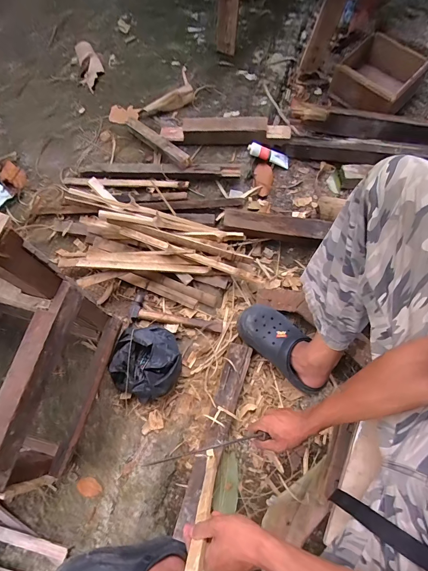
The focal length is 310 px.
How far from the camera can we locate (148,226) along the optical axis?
84.0 cm

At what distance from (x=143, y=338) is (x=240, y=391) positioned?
28.0 centimetres

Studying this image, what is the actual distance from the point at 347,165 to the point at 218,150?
40.7cm

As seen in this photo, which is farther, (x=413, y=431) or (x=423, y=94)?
(x=423, y=94)

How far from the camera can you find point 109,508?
64.8 cm

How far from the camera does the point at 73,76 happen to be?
117.5 cm

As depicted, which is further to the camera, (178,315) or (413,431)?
(178,315)

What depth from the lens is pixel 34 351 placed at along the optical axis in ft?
1.70

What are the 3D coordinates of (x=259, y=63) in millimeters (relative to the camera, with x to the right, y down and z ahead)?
(164, -734, 1189)

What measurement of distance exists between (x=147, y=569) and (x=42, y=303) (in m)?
0.56

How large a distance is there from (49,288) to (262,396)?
0.53 m

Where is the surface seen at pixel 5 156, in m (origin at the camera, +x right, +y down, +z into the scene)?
(-0.640, -0.378, 1.080)

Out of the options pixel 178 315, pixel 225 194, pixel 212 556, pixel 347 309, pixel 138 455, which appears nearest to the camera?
pixel 212 556

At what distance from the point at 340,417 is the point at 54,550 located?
67.5cm

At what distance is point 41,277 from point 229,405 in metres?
0.48

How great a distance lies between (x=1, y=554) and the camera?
0.62 metres

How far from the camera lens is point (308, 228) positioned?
880mm

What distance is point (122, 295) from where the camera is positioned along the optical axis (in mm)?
867

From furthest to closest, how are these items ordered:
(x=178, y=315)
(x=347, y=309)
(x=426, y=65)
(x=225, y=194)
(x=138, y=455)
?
(x=426, y=65), (x=225, y=194), (x=178, y=315), (x=138, y=455), (x=347, y=309)

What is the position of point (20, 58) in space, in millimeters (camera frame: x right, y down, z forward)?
(-669, -767, 1270)

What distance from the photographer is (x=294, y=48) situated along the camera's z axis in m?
1.24

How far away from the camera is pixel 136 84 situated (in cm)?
118.2

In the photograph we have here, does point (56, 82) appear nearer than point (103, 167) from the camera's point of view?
No
